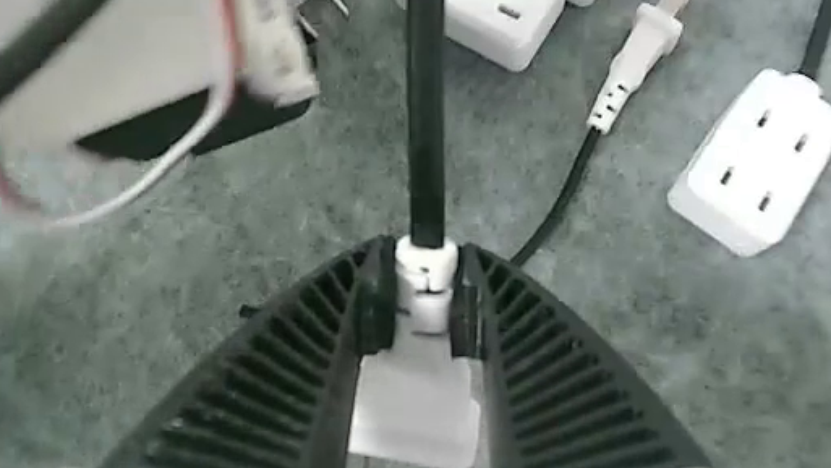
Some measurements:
The plug @ (749, 178), length end to end?
2.1 inches
For a two-finger grasp, how wide is the plug @ (749, 178)?
1.2 inches
Give the depth of the plug @ (749, 178) relative to the camera.
8.1 inches
